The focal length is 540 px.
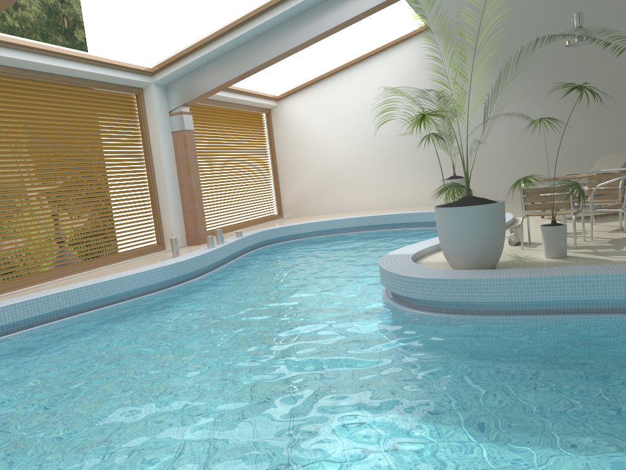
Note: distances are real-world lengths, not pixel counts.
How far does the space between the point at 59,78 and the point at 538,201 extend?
6965mm

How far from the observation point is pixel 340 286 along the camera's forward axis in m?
6.47

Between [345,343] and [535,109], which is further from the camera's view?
[535,109]

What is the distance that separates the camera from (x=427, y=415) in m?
2.91

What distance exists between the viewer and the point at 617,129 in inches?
469

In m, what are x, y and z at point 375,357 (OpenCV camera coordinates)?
(0.45, 0.88, 3.89)

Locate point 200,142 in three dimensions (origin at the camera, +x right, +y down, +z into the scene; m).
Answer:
(-2.49, -2.05, 11.99)

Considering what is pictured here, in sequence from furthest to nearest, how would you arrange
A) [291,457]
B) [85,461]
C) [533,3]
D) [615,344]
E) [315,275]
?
[533,3] > [315,275] > [615,344] > [85,461] > [291,457]

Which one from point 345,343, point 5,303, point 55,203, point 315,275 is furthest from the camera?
point 55,203

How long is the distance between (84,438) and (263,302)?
10.2ft

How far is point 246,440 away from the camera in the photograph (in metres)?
2.86

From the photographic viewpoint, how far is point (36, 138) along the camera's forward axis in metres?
8.01

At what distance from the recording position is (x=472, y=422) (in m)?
2.78

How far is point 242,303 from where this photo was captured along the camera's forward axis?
240 inches

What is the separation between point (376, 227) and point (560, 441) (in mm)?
9406

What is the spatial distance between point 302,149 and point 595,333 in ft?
37.6

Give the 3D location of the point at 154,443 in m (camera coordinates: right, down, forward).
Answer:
(-0.86, 1.13, 2.94)

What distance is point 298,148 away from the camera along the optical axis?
48.3 feet

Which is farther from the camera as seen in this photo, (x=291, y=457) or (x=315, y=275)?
(x=315, y=275)

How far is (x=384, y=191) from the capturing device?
14.0 metres

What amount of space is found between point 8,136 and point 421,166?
9214mm

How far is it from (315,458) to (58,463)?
137 centimetres

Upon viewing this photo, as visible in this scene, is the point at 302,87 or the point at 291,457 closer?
the point at 291,457
